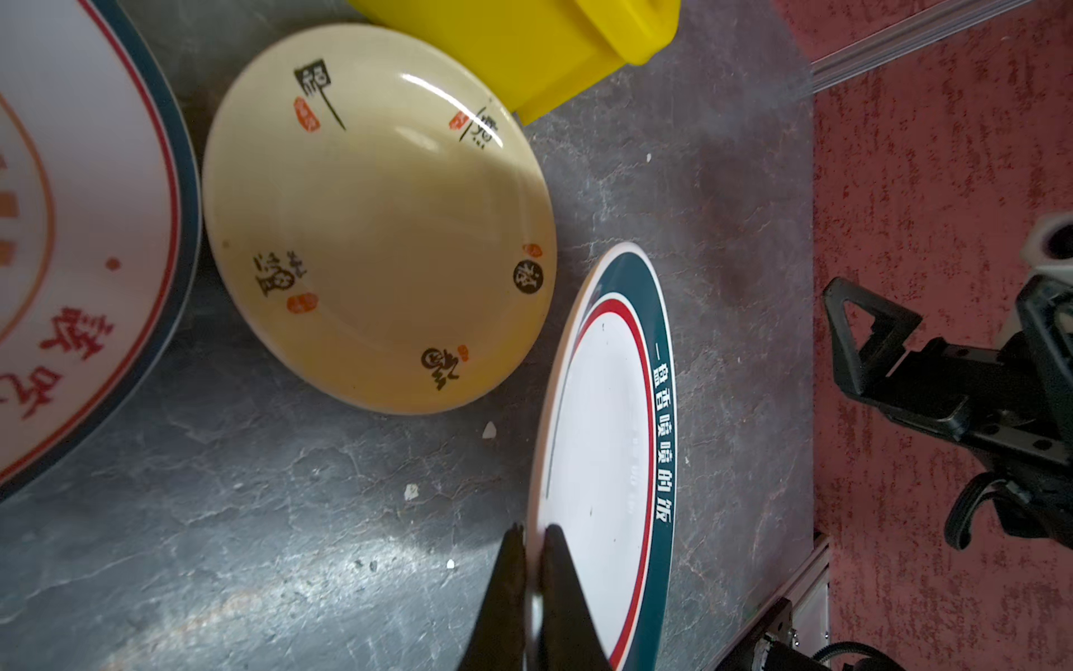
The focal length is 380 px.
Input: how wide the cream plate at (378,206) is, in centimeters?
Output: 15 cm
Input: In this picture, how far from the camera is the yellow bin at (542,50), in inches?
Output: 6 in
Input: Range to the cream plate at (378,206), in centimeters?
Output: 17 cm
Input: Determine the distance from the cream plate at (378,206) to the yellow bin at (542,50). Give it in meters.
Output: 0.09 m
